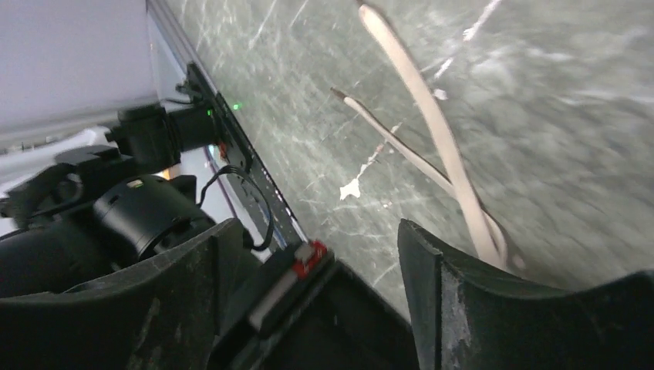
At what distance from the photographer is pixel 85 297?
62mm

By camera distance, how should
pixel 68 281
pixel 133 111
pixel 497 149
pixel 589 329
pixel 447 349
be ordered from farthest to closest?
pixel 133 111 > pixel 497 149 > pixel 68 281 > pixel 447 349 > pixel 589 329

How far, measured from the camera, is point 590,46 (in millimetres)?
142

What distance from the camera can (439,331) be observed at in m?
0.093

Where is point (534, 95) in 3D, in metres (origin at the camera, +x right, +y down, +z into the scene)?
(0.100, -0.044, 0.165)

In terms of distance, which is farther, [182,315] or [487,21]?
[487,21]

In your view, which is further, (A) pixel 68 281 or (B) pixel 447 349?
(A) pixel 68 281

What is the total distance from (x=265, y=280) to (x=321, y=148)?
0.614 ft

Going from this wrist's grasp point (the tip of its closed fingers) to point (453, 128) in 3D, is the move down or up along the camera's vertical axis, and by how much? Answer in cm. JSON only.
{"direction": "up", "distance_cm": 5.3}

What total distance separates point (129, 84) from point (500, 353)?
82.6cm

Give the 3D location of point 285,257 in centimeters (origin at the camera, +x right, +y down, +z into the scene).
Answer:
(-2.3, 3.6, 16.3)

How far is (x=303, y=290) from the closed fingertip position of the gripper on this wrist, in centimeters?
3.5

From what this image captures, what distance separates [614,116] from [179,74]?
59.6cm

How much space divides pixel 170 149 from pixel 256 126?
12.8cm

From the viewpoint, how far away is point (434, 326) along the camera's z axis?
98 mm

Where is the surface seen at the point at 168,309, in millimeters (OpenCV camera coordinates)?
(-41, 31, 83)

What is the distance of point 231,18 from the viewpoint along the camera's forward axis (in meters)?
0.380

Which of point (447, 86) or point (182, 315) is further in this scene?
point (447, 86)

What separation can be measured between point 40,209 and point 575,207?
0.301 metres

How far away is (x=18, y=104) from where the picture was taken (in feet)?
1.960

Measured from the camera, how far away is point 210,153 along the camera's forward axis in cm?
58.7

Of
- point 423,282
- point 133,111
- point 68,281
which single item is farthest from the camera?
point 133,111

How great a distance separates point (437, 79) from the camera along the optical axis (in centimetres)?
20.4

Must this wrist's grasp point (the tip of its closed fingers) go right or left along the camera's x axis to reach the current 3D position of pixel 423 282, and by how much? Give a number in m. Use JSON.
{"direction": "right", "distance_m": 0.035}

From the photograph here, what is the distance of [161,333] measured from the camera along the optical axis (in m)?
0.079

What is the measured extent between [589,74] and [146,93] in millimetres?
817

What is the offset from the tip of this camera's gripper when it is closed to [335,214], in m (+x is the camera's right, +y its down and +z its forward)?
(0.008, 0.013, 0.193)
